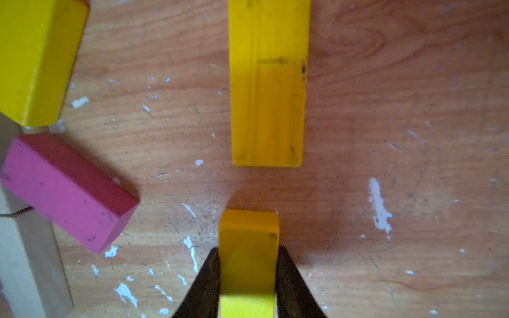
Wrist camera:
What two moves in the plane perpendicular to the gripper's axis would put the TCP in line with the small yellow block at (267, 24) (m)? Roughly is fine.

right 0.01m; up 0.10m

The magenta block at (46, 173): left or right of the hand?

left

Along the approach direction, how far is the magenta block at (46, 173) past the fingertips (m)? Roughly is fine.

0.01m

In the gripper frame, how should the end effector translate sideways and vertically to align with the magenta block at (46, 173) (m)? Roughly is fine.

left 0.10m; up 0.04m

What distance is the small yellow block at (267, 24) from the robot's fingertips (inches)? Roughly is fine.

4in

